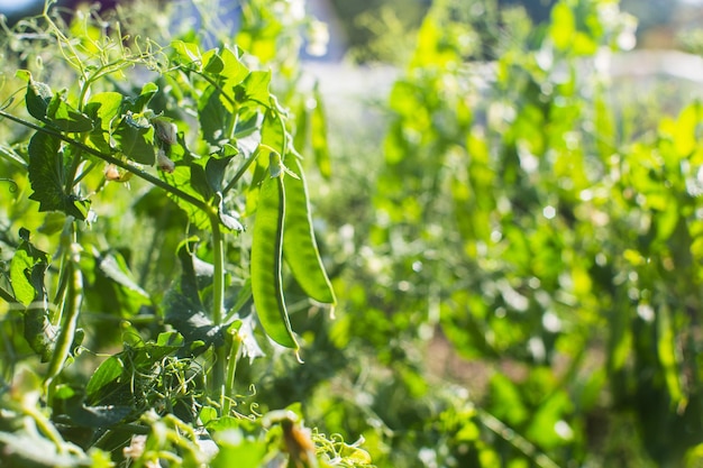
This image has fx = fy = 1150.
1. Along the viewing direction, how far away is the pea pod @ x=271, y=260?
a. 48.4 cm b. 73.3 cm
a.
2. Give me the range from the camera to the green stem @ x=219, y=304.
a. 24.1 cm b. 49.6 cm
b.
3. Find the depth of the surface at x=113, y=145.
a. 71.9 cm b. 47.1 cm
b.
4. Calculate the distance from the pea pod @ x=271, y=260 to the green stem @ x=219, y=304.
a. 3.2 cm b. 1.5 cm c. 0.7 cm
a.
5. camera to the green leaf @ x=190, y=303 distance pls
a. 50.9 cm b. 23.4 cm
a.
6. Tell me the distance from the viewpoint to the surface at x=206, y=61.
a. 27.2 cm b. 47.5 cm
b.
